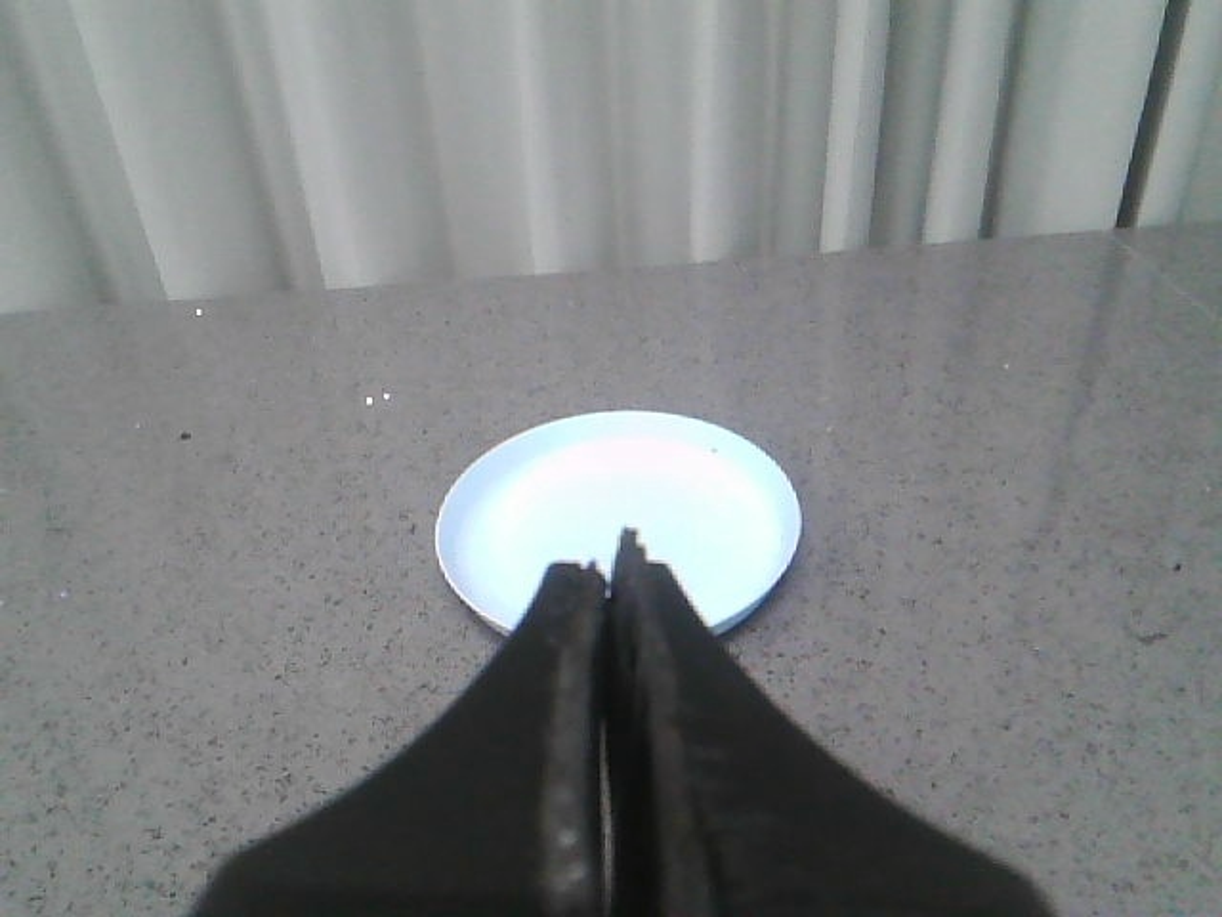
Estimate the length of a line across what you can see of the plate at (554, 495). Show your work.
Actual size: about 18.4 cm
Opposite edges: (438, 521), (800, 521)
Size in pixels = 800 - 438 = 362 px
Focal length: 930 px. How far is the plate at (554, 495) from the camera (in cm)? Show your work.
Depth = focal length * actual size / size in pixels = 930 * 18.4 / 362 = 47.3 cm
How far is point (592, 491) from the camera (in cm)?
52.2
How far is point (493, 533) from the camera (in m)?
0.497
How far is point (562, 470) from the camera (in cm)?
53.6
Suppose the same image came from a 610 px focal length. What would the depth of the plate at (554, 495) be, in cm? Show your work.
Depth = focal length * actual size / size in pixels = 610 * 18.4 / 362 = 31.0 cm
